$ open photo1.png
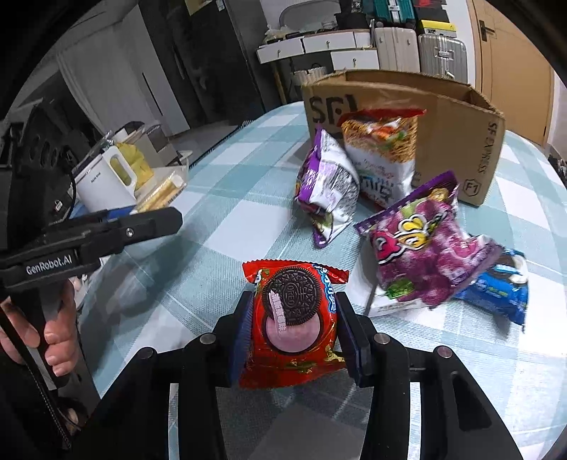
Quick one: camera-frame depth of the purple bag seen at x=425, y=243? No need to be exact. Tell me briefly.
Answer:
Depth: 12cm.
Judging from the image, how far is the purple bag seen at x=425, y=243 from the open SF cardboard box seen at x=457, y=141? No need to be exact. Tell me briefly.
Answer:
12cm or so.
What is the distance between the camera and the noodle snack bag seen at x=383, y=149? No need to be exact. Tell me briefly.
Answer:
14cm or so.
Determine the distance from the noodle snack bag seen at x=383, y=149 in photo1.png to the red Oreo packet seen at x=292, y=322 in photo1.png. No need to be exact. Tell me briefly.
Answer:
Around 14cm.
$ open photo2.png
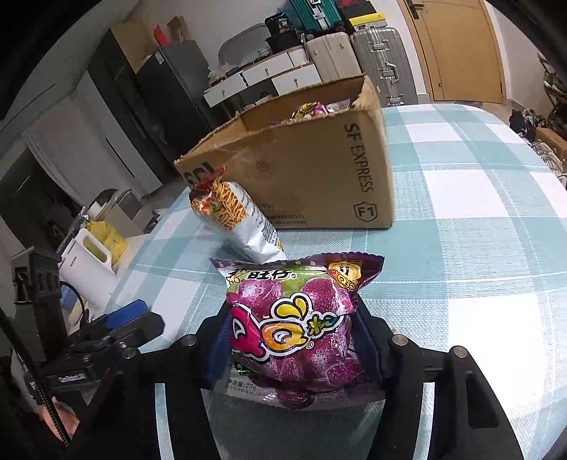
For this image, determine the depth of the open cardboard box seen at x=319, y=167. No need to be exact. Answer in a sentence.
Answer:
It's 15cm away.
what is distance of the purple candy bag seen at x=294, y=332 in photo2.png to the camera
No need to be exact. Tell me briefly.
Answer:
About 9cm from the camera.
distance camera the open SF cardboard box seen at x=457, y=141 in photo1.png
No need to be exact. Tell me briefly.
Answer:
Roughly 14cm.
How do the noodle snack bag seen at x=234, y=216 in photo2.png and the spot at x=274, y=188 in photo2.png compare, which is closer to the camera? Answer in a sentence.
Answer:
It looks like the noodle snack bag seen at x=234, y=216 in photo2.png is nearer.
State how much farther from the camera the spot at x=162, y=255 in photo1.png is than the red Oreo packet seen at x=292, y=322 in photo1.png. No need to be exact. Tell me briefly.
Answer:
Around 15cm deeper.
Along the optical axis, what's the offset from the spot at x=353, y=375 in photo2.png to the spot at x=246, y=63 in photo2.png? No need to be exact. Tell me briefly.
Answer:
133cm behind.
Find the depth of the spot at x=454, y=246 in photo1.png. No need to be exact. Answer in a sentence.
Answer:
I'd estimate 10cm.
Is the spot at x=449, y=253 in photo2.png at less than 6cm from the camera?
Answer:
no
